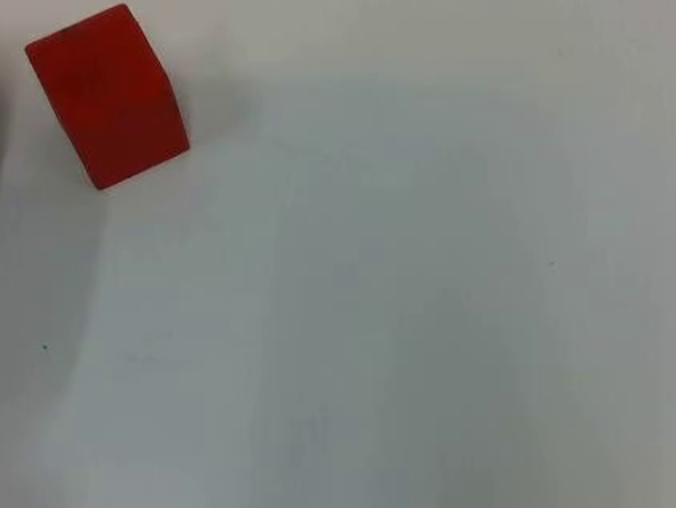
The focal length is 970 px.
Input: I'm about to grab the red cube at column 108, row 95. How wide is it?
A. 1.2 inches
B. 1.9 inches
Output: B.
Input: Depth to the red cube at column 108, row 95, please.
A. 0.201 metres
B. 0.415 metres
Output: B.
